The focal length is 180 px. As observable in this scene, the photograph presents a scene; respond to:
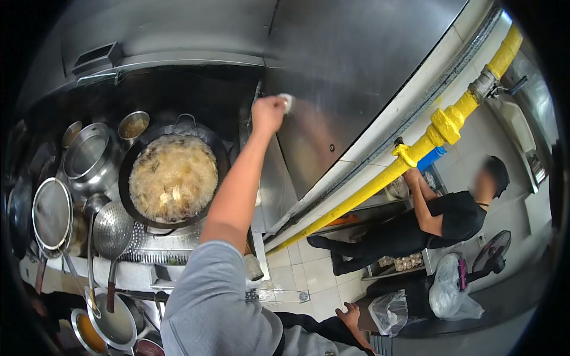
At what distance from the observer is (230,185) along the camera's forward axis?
346mm

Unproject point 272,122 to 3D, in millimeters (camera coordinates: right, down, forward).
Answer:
(-28, -140, 390)

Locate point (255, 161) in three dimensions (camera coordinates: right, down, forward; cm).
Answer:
(-6.2, -4.8, 37.1)

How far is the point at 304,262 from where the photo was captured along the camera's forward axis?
143.4 cm

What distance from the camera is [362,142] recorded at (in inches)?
10.54

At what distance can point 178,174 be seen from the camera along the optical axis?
22.88 inches

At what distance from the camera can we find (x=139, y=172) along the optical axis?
0.520 meters

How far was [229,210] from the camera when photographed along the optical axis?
32.8 cm

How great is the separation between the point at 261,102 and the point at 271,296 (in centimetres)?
135.6

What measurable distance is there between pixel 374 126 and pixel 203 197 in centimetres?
55.4

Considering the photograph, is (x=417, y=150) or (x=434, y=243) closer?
(x=417, y=150)

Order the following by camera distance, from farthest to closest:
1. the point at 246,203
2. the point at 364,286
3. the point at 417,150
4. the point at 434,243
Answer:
the point at 364,286
the point at 434,243
the point at 246,203
the point at 417,150

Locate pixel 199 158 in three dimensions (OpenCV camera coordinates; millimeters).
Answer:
(-330, -103, 640)

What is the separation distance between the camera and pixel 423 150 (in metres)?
0.222

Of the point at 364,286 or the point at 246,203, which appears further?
the point at 364,286

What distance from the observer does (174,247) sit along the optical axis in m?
0.582

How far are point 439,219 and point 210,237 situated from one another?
929 mm

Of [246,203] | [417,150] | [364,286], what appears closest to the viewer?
[417,150]

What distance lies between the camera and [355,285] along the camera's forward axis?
1.478m

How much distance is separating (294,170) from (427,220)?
697 millimetres

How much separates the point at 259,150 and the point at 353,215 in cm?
152.1

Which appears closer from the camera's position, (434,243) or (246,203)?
(246,203)

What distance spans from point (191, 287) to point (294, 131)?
0.499 metres
